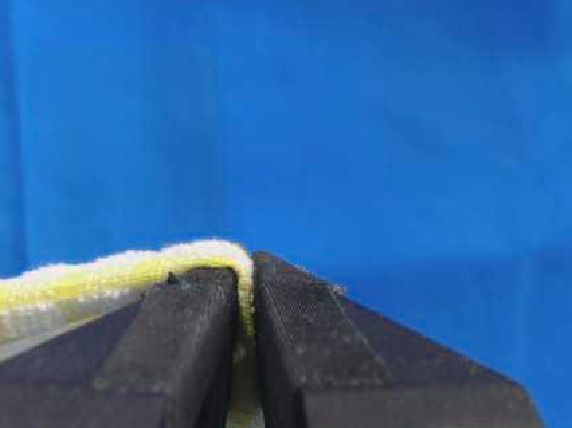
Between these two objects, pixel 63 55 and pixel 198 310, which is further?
pixel 63 55

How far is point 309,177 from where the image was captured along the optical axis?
343 mm

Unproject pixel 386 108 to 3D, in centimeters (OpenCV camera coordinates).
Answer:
(4.1, -4.4, 36.0)

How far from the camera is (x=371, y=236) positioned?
1.100 ft

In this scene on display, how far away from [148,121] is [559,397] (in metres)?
0.190

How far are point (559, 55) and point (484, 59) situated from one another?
3.4 cm

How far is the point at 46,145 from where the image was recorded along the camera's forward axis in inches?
13.16

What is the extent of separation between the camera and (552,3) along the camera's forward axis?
39.0cm

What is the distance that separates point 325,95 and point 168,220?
8.6cm

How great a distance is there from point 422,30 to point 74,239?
6.87 inches

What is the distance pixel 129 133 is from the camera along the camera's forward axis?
34.1cm

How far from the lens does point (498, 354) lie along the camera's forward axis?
32.1cm

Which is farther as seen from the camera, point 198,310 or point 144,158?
point 144,158

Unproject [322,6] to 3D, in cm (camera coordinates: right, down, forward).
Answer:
(1.6, -9.0, 37.5)

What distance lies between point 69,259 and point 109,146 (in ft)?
0.163

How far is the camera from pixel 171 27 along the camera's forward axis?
362 millimetres

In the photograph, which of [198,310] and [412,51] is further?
[412,51]

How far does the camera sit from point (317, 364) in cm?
8.7

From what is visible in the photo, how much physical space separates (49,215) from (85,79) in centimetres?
6.1

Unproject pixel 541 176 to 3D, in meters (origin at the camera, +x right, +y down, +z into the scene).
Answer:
(0.104, -0.015, 0.355)

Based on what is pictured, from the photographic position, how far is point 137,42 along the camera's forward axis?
0.357 meters
